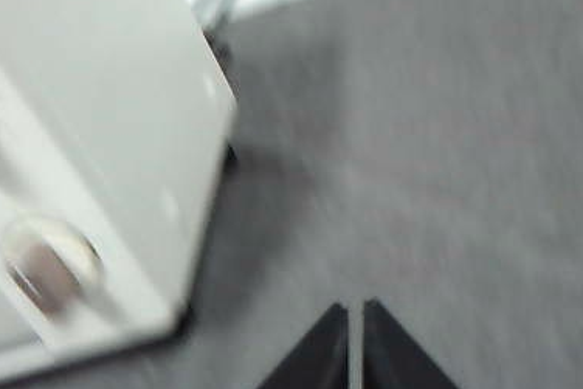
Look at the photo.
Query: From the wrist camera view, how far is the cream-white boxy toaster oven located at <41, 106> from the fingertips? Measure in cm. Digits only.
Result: 18.8
